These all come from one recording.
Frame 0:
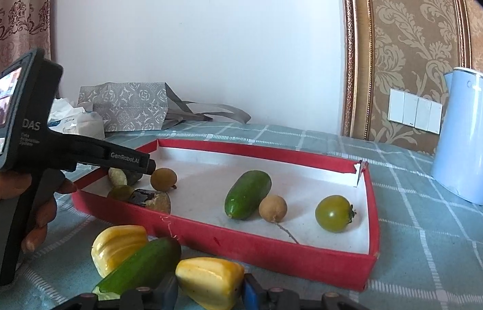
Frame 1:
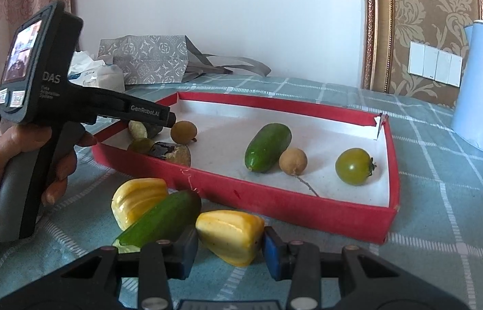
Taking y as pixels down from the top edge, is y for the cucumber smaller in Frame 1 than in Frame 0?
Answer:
yes
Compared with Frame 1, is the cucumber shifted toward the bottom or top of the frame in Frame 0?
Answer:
bottom
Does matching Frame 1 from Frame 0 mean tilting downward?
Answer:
yes
